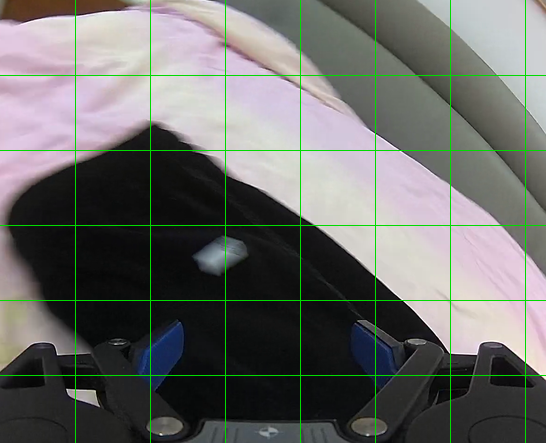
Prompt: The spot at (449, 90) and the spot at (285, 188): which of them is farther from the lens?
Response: spot at (449, 90)

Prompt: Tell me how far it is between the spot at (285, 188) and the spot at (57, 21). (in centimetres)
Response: 48.4

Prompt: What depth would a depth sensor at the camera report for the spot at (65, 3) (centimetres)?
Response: 93.3

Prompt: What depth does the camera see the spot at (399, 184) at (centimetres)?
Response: 72.8

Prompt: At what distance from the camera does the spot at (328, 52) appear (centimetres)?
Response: 109.4

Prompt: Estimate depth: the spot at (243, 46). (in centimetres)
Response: 80.1

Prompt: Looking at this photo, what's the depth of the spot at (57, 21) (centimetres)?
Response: 44.7

